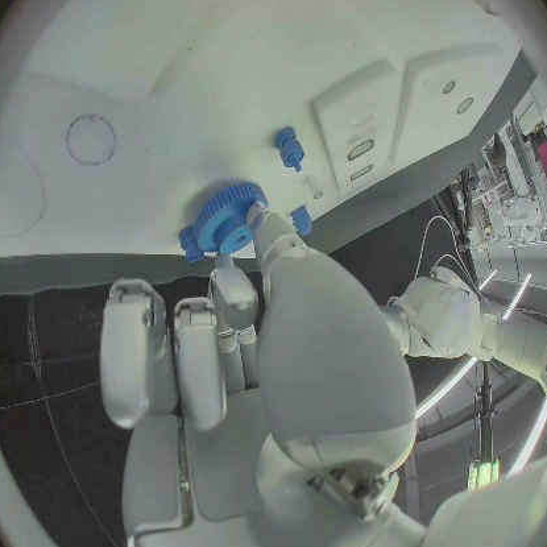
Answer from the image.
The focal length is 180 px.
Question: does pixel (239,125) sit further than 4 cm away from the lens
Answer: yes

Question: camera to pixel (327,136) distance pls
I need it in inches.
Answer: roughly 3.9 in

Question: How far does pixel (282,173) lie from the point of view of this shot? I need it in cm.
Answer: roughly 13.1 cm

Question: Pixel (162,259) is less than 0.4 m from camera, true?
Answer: yes

